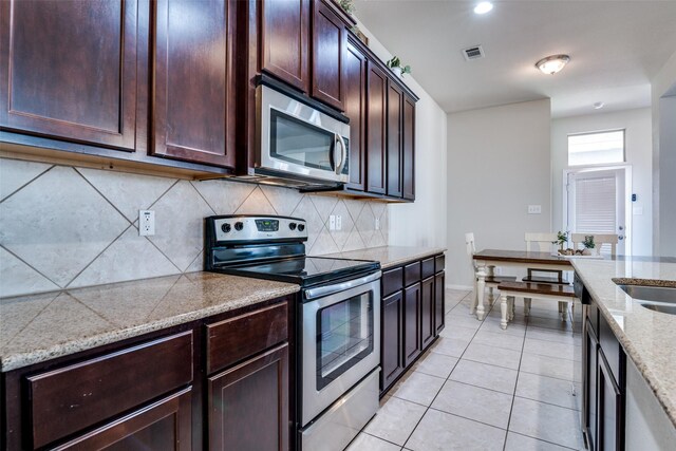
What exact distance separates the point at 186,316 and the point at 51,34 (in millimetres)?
856

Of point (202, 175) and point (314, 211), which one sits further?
point (314, 211)

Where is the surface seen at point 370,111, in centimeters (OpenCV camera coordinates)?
(24, -86, 253)

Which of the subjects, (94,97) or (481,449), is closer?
(94,97)

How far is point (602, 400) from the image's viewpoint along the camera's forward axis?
3.92ft

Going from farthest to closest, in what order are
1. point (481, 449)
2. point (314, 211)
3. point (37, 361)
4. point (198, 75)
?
point (314, 211) > point (481, 449) > point (198, 75) > point (37, 361)

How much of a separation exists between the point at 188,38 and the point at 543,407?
2.70 metres

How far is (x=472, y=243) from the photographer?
13.8 ft

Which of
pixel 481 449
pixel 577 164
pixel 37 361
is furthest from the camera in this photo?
pixel 577 164

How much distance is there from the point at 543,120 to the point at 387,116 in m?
3.35

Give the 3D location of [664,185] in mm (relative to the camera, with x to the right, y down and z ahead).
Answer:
(3740, -459, 3854)

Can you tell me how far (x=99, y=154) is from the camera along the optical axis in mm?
1043

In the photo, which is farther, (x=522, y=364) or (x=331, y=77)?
(x=522, y=364)

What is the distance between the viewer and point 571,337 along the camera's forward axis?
10.8 ft

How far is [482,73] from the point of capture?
4.03m

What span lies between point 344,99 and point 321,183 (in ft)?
1.93

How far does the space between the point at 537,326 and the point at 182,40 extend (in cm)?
401

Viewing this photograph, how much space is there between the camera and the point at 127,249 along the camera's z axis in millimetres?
1349

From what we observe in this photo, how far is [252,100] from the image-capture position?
1.48 meters

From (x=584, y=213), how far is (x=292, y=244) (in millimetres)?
5755

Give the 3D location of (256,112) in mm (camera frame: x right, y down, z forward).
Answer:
(-361, -499, 1487)

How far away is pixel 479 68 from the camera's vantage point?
153 inches

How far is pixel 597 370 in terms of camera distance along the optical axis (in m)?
1.30
